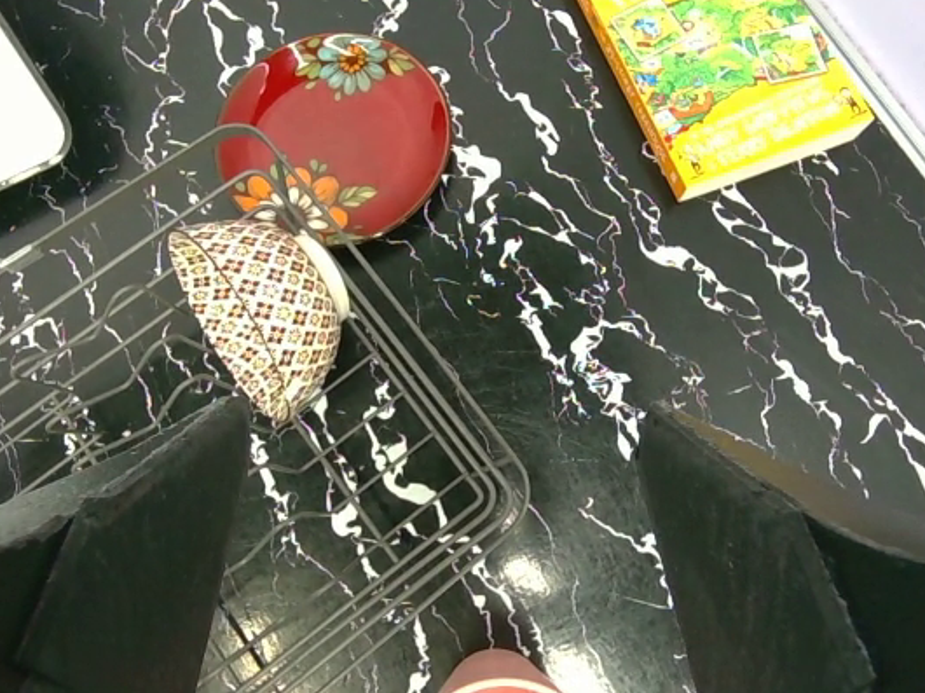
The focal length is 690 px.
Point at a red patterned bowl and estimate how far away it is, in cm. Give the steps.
Position in the image: (337, 133)
Endpoints: (228, 97), (441, 170)
Size in the image = √((441 - 228)² + (170 - 97)²) = 225 px
Physical size ≈ 15.6 cm
Distance = focal length · physical size / size in the image = 690 · 15.6 / 225 = 47.8 cm
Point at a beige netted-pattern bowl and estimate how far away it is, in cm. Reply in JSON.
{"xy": [260, 318], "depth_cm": 32.5}
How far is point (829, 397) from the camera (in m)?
0.417
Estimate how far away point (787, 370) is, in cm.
42.2
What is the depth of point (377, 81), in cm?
47.3
